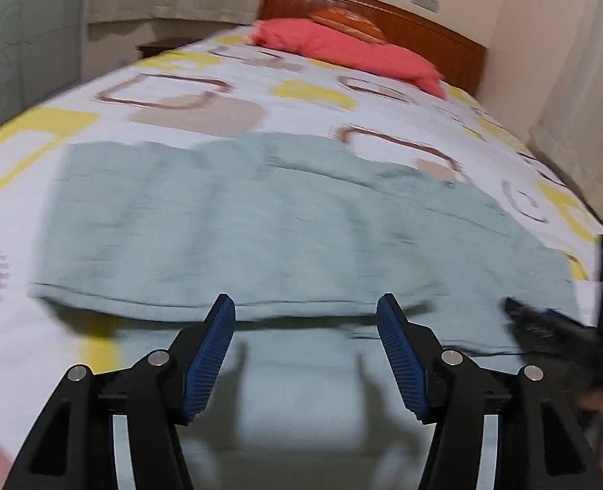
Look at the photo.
> Guess how far the spot at pixel (x=96, y=330) is from the lens. Answer in a sentence.
From where the picture was taken, the spot at pixel (x=96, y=330) is about 6 inches away.
> Of the spot at pixel (x=363, y=458) and the spot at pixel (x=421, y=129), which has the smaller depth? Answer in a sentence.
Of the spot at pixel (x=363, y=458) and the spot at pixel (x=421, y=129), the camera is closer to the spot at pixel (x=363, y=458).
> What's the depth to the spot at pixel (x=190, y=430)? Answer in a sentence.
Measured from the camera, the spot at pixel (x=190, y=430) is 5 inches away.
> Check whether the distance from the camera to the spot at pixel (x=149, y=221) is below 19 inches.
Yes
